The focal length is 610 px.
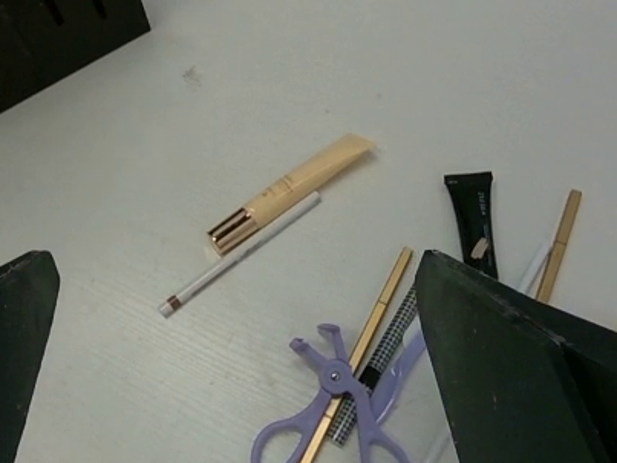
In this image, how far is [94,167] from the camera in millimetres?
414

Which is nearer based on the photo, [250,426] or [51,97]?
[250,426]

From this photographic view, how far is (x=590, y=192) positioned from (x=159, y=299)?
0.922ft

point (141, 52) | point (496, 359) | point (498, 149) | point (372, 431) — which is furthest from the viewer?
point (141, 52)

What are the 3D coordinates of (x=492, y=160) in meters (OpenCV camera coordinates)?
(0.121, -0.048, 0.415)

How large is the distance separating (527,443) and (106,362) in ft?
1.01

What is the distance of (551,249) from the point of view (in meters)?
0.39

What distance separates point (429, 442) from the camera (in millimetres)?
345

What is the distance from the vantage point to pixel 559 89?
437 mm

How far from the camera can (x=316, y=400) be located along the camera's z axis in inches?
13.67

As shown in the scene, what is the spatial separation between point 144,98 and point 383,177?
0.19m

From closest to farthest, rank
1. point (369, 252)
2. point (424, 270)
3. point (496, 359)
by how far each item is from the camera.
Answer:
point (496, 359)
point (424, 270)
point (369, 252)

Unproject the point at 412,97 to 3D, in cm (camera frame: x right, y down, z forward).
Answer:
(7.4, -9.6, 43.6)

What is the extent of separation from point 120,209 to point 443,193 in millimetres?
215

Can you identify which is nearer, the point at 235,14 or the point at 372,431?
the point at 372,431

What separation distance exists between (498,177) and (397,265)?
0.310 feet

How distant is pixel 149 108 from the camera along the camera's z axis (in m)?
0.43

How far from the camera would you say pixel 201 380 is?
35.7cm

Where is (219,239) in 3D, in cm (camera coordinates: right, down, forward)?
(-5.6, 0.5, 37.8)

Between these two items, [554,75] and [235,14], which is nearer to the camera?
[554,75]

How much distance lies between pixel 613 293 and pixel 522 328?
1.035ft

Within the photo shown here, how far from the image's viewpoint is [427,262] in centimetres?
14.5

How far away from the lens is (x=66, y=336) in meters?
0.37
